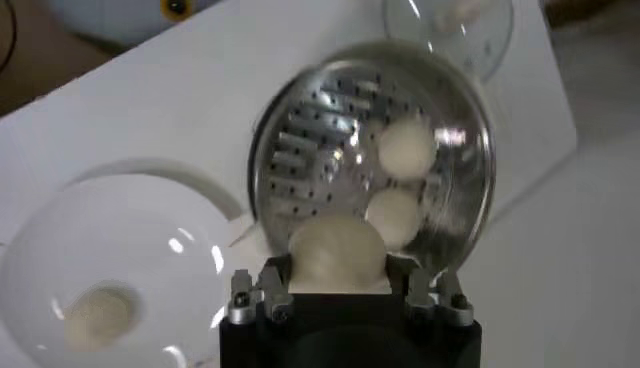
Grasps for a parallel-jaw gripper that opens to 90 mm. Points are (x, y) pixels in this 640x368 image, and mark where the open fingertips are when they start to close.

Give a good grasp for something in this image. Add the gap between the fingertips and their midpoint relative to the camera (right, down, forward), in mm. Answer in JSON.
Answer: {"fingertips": [[400, 185], [407, 115]], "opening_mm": 90, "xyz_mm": [104, -45, 423]}

